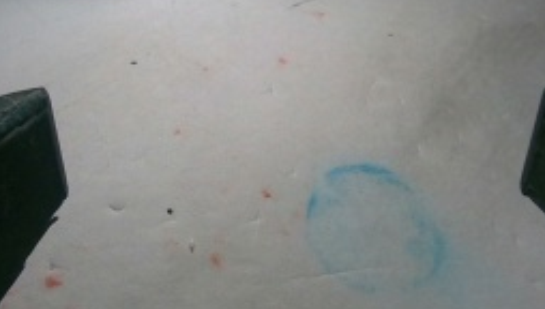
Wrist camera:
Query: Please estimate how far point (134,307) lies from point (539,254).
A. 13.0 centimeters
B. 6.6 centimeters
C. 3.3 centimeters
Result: A
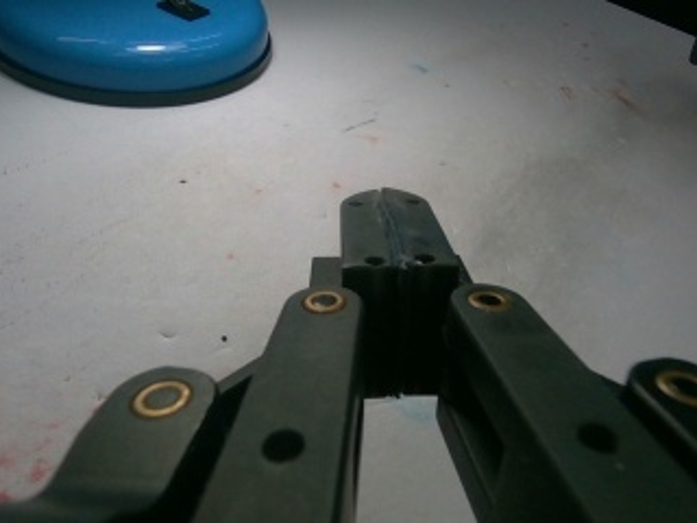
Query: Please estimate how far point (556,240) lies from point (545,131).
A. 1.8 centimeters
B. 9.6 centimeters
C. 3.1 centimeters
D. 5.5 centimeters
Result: B
